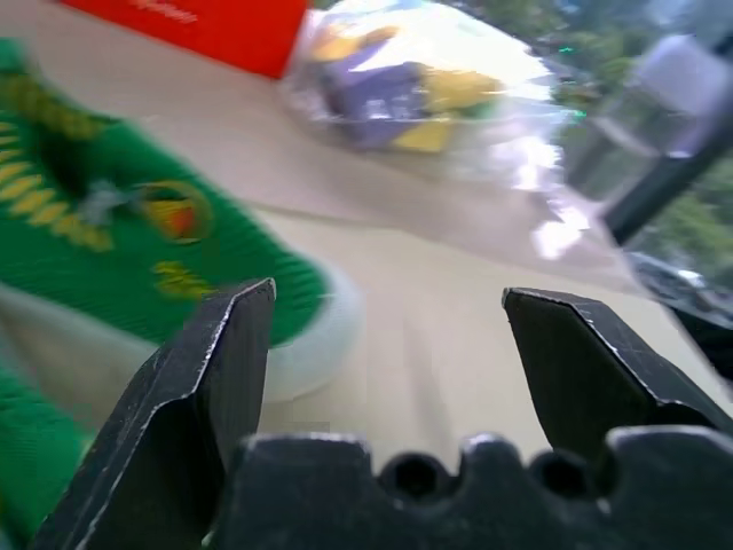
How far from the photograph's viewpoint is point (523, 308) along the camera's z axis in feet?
0.309

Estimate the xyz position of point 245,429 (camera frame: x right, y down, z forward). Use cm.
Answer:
(-2.0, 2.7, 7.8)

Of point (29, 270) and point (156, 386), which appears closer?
point (156, 386)

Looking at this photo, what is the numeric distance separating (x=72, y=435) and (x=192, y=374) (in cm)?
5.3

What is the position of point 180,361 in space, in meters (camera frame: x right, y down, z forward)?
(-0.026, 0.012, 0.064)

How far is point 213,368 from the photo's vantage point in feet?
0.211

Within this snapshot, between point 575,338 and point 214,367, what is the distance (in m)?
0.058

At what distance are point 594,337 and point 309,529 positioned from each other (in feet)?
0.171

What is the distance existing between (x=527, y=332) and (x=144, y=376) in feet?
0.236

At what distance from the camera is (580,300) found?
8.1 cm

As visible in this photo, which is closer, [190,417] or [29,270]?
[190,417]

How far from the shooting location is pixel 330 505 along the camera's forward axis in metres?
0.046

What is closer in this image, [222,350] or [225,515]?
[225,515]

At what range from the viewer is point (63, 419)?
0.317 ft

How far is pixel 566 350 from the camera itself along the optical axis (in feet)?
0.256

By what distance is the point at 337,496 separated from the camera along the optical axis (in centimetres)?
4.7

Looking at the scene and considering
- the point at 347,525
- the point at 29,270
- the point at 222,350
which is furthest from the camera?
the point at 29,270

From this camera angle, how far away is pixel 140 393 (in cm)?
6.0

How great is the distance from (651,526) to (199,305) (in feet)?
0.222

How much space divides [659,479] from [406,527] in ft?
0.091

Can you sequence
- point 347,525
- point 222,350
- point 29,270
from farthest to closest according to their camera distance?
point 29,270
point 222,350
point 347,525

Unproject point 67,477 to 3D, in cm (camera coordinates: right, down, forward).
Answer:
(-5.8, 4.0, 8.8)

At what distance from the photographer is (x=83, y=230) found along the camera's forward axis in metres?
0.127
